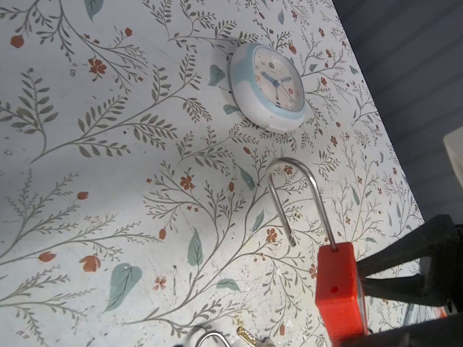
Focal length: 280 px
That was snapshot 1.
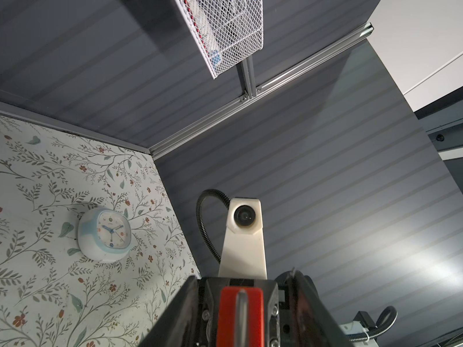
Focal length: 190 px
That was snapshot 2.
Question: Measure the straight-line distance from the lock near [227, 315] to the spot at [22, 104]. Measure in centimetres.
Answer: 55.3cm

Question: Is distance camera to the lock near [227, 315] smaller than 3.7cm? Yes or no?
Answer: No

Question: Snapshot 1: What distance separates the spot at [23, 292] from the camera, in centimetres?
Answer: 19.9cm

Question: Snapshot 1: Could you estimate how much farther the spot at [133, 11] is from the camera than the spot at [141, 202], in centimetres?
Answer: 6.0cm

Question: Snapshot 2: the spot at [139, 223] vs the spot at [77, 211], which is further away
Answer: The spot at [139, 223]

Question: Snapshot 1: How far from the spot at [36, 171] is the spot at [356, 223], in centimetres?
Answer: 37.5cm

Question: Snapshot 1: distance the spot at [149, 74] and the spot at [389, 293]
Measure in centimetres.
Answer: 27.7cm

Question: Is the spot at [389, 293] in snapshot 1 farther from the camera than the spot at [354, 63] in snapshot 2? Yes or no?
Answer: No

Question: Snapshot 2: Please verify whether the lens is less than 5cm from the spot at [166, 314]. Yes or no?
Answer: No

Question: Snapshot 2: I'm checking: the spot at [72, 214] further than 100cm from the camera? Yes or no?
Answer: No

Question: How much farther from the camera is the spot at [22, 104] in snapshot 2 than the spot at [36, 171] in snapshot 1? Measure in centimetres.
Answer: 18.5cm

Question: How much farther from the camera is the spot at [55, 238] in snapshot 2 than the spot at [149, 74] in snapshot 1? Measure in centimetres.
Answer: 4.6cm

